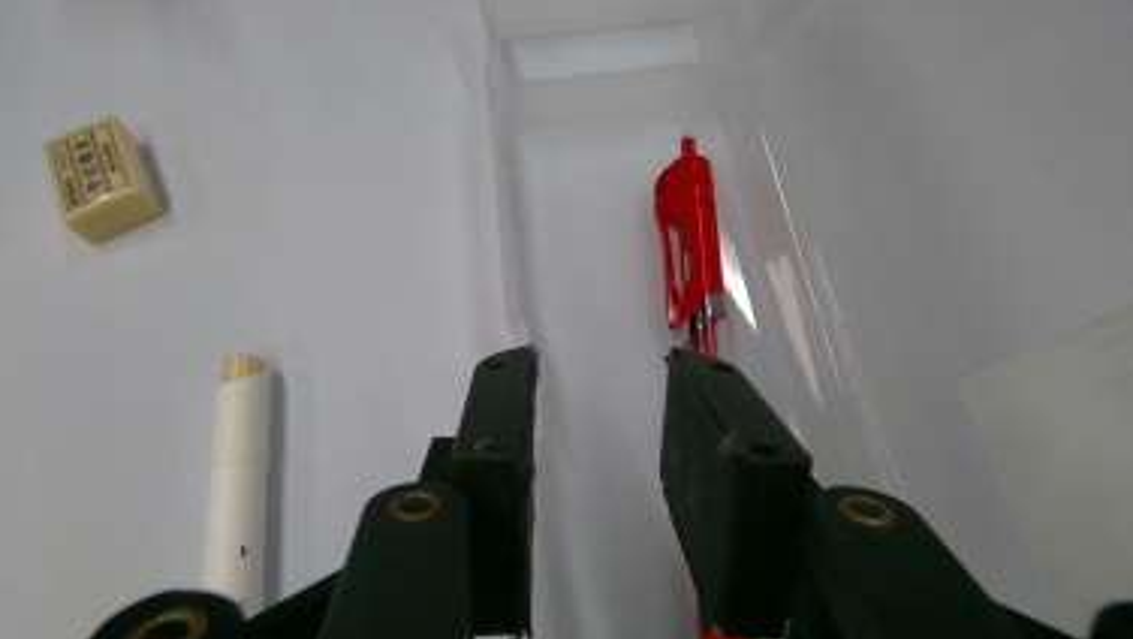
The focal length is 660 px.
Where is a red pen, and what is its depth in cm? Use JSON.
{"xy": [685, 182], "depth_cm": 17.5}
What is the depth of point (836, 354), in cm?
16.4
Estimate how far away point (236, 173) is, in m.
0.200
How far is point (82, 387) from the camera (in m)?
0.173
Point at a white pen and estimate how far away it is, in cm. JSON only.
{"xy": [242, 420], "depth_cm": 15.4}
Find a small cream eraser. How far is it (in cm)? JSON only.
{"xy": [106, 200], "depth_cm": 18.3}
